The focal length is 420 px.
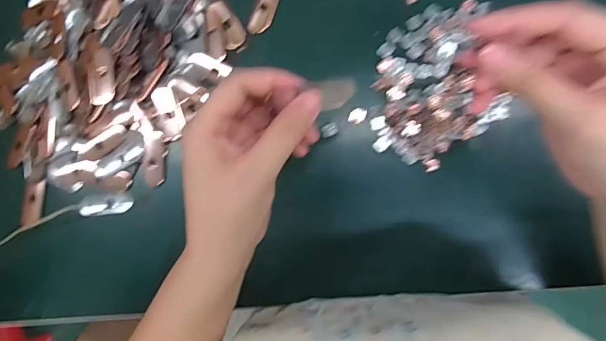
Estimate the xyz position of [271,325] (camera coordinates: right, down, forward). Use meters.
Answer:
(-0.022, 0.105, 0.291)

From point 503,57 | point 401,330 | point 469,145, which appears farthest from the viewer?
point 469,145

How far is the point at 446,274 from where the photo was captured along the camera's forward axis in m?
0.379

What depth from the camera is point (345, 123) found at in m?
0.374

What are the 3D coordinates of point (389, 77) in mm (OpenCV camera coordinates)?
(73, -81, 371)

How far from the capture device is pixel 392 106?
1.219 feet

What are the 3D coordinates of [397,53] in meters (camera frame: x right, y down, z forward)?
(0.081, -0.101, 0.371)

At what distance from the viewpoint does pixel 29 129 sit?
381 millimetres

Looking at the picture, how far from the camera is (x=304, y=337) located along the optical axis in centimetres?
26.9

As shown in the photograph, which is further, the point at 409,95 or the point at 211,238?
the point at 409,95

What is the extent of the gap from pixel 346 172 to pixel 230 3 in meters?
0.185

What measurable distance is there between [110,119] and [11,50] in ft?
0.415

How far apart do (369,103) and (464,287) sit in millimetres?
175

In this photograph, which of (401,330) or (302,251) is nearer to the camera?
(401,330)

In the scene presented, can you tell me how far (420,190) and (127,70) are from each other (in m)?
0.281

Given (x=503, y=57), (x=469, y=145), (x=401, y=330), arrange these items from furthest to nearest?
(x=469, y=145) → (x=401, y=330) → (x=503, y=57)

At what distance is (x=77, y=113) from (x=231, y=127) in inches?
8.23

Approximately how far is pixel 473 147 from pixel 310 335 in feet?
0.676

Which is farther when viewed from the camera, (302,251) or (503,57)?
(302,251)

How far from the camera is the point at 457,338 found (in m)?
0.259

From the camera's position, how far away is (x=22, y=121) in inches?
14.96

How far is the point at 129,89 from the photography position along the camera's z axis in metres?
0.372

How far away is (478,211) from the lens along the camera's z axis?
37.2 cm
